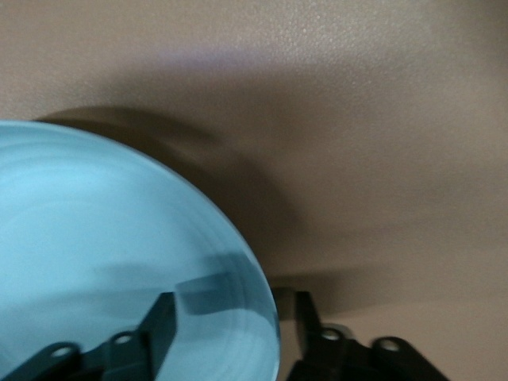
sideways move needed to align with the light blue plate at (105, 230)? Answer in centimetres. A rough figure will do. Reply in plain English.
It comes to 6 cm left.
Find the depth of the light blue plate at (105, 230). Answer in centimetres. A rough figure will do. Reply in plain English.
Around 15 cm.
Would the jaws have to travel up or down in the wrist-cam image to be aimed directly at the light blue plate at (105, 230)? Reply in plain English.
Direction: up.
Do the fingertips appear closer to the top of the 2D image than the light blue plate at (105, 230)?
No.
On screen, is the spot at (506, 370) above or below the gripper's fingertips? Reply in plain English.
The spot at (506, 370) appears below the gripper's fingertips in the photo.
